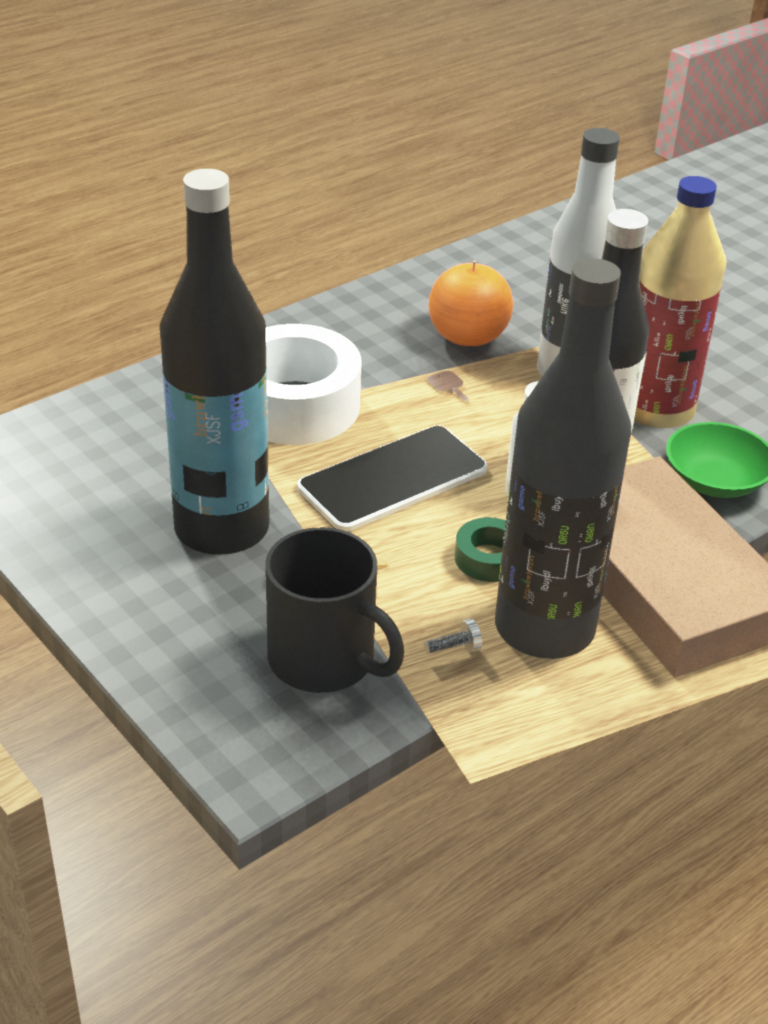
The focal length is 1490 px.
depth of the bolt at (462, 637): 1.07 m
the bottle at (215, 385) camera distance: 1.06 m
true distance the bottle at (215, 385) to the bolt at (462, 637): 0.25 m
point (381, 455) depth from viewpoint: 1.25 m
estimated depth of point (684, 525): 1.14 m
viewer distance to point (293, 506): 1.20 m
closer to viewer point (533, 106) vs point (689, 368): Point (689, 368)
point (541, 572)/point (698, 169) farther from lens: Point (698, 169)
